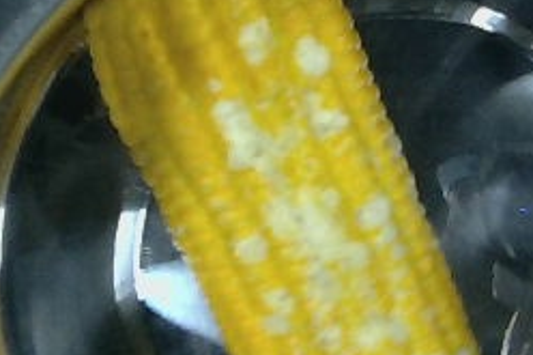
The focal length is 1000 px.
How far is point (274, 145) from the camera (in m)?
0.184
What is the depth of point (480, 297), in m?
0.255
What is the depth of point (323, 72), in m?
0.184
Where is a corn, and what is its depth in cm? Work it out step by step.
Position in the image: (231, 63)
Opposite edges: (211, 305), (427, 221)
Span in pixels = √((427 - 211)² + (305 - 221)²) = 232 px
Actual span ≈ 4.6 cm
Distance from the camera = focal length · actual span / span in pixels = 1000 · 4.6 / 232 = 19.8 cm
